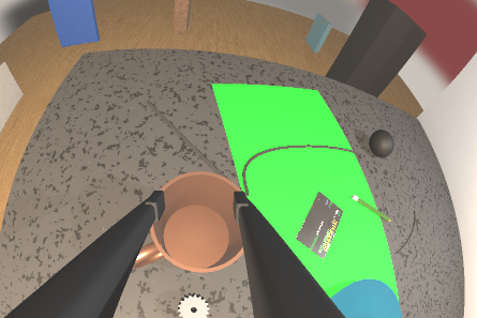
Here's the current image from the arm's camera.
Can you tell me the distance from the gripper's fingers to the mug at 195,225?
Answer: 120 mm away.
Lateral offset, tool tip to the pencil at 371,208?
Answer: Roughly 273 mm right for the pencil at 371,208.
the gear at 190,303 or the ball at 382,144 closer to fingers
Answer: The nearer one: the gear.
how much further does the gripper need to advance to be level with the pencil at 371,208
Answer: 136 mm more.
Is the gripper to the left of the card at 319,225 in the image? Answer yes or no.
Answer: yes
